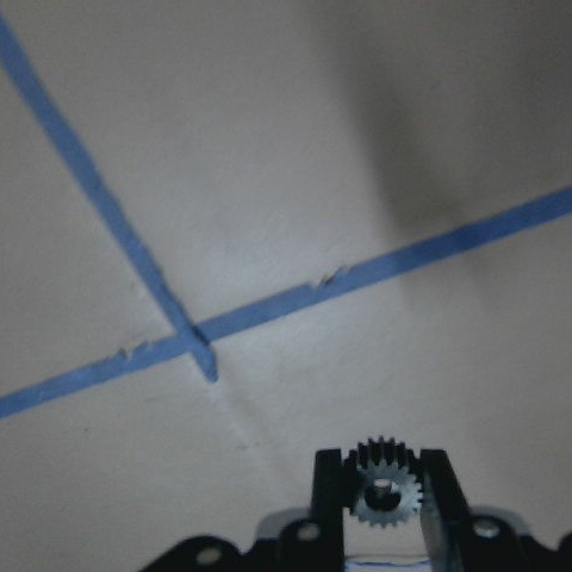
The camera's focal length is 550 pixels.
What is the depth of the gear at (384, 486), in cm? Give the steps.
True size ≈ 2.1 cm
Opposite edges: (380, 437), (388, 523)
Apparent size = √((388 − 380)² + (523 − 437)²) = 86 px
Depth = focal length × true size ÷ apparent size = 550 × 2.1 ÷ 86 = 13.4 cm
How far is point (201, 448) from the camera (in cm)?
24.5
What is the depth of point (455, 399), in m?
0.229
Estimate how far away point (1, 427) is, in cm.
24.4
